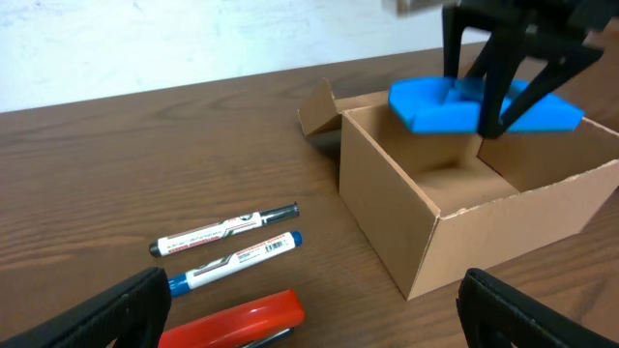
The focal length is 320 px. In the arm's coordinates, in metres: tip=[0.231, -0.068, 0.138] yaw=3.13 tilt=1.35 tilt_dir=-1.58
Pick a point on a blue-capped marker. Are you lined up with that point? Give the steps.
Blue-capped marker: pixel (258, 252)
Going straight down, the gripper lands: below the picture
Gap right in the picture ≈ -0.047 m
Gap up in the picture ≈ 0.115 m
Picture right, in the arm's axes = (cos(yaw), sin(yaw)) = (cos(3.13), sin(3.13)) = (-1.000, 0.012)
Picture up, in the arm's axes = (-sin(yaw), cos(yaw)) = (-0.012, -1.000)
Move = gap right · picture right + gap up · picture up = -0.047 · (-1.000, 0.012) + 0.115 · (-0.012, -1.000) = (0.046, -0.116) m
New position = tip + move = (0.231, -0.068) + (0.046, -0.116) = (0.277, -0.184) m
Length of the move = √(0.046² + (-0.116)²) = 0.125 m
Lined up (within 0.02 m)? 0.125 ≥ 0.02, so no
